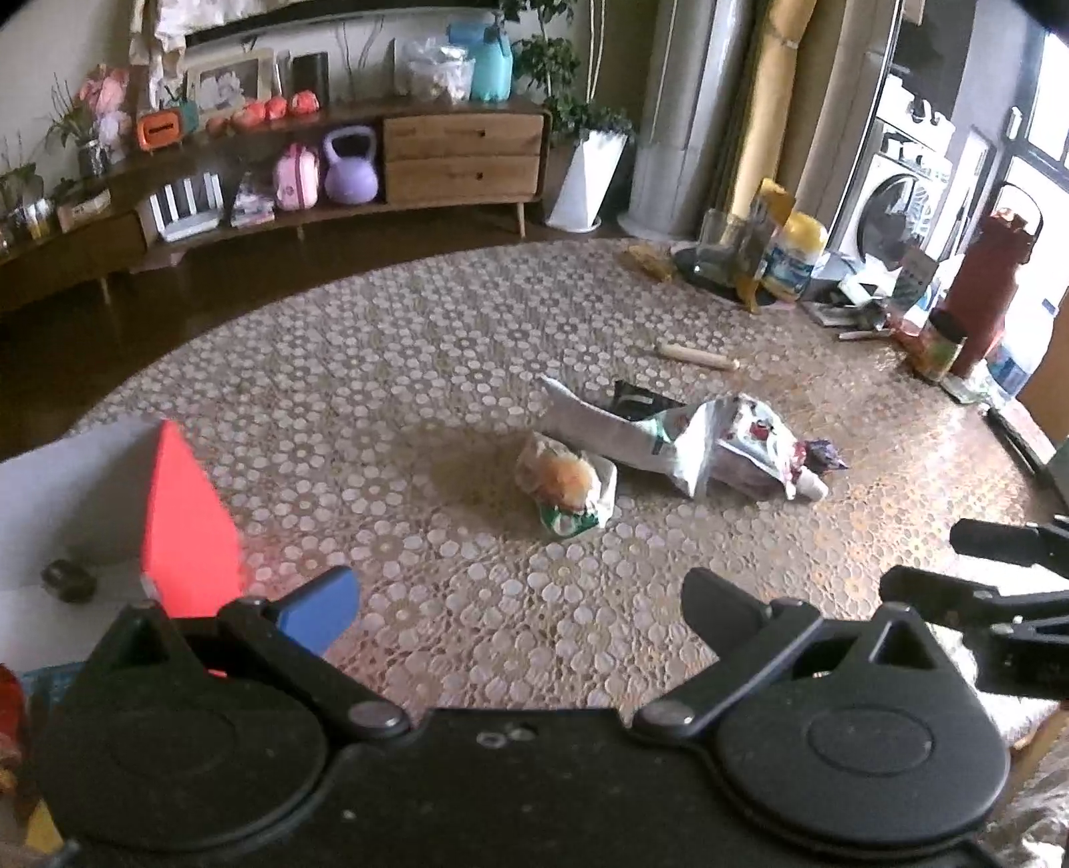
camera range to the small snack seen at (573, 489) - 29.5 centimetres.
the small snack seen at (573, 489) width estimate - 6.5 centimetres.
